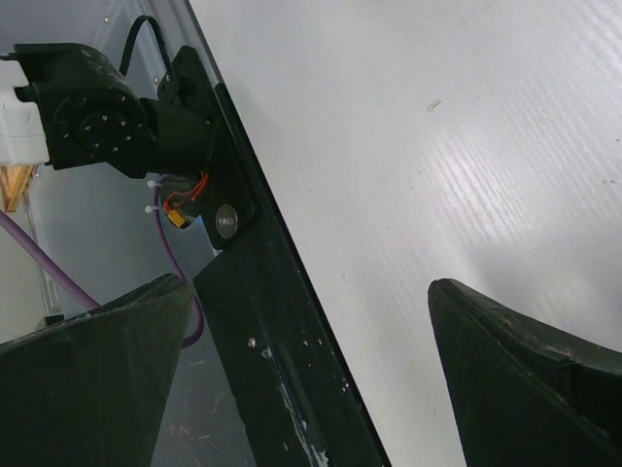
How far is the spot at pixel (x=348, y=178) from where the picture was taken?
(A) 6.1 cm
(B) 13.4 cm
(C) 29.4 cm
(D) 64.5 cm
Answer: (C) 29.4 cm
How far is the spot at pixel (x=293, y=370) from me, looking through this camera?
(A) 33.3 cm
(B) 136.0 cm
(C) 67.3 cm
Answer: (A) 33.3 cm
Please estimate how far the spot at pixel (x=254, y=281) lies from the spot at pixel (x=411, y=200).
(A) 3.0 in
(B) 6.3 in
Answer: (B) 6.3 in
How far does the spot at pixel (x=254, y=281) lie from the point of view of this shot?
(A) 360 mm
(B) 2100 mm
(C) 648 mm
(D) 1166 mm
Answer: (A) 360 mm
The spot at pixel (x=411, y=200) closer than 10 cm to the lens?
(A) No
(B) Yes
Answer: (A) No
